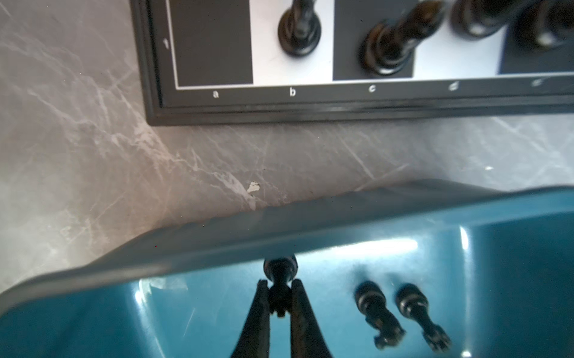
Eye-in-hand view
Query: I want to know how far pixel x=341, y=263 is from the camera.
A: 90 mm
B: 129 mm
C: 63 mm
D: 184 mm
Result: B
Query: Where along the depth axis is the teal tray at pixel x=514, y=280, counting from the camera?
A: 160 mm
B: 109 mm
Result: B
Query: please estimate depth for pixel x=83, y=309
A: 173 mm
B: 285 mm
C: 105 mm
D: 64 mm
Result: C
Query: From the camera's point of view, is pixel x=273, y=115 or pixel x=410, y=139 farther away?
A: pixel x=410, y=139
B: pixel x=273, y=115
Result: A
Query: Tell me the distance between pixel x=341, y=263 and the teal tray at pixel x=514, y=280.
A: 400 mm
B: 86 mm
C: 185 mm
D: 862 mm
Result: B
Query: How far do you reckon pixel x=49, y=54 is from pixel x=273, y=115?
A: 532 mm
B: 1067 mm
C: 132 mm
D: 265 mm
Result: C
